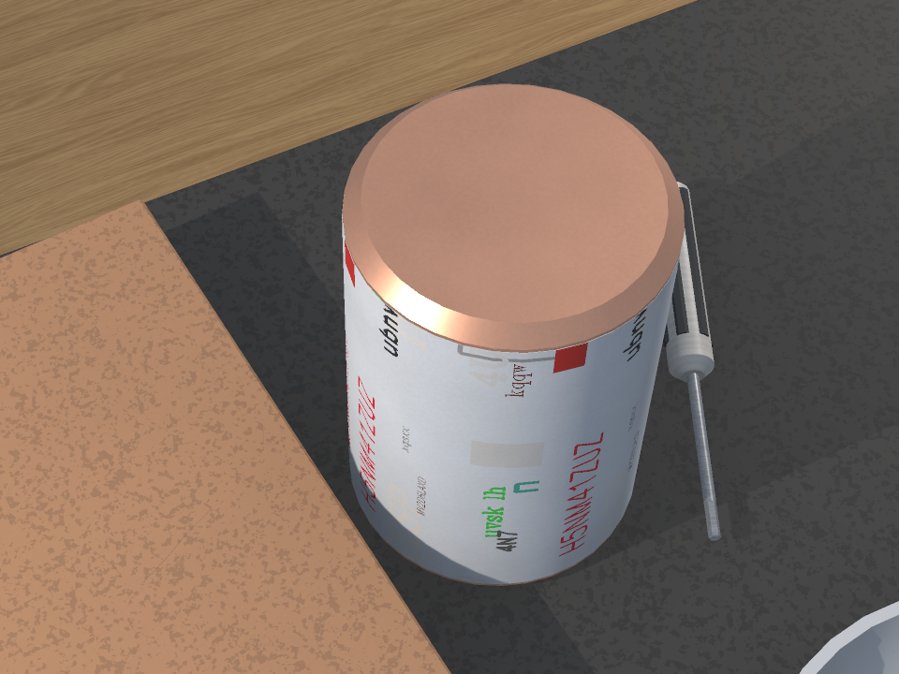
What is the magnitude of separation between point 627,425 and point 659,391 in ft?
0.253

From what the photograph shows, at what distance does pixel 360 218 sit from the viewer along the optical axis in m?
0.408

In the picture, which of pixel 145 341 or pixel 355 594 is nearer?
pixel 355 594

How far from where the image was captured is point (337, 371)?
1.699 feet

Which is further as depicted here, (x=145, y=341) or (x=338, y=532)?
(x=145, y=341)

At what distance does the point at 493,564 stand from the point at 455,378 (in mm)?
78

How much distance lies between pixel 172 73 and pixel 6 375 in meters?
1.356

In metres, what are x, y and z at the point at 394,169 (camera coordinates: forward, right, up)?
(0.416, -0.012, 0.036)

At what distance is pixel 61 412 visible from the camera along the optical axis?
0.472 meters

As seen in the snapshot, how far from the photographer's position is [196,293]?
49.4 centimetres

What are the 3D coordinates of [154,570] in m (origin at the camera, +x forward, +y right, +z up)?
(0.447, -0.069, -0.054)

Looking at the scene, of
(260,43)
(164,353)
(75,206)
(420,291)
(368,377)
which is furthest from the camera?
(260,43)

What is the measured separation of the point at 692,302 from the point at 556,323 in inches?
5.22

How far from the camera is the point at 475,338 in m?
0.394

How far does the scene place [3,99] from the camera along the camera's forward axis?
1.776 m

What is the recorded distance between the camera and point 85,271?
1.632ft

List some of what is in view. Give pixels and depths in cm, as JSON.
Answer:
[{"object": "screwdriver", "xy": [693, 347], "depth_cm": 51.0}]

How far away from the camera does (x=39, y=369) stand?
18.87 inches
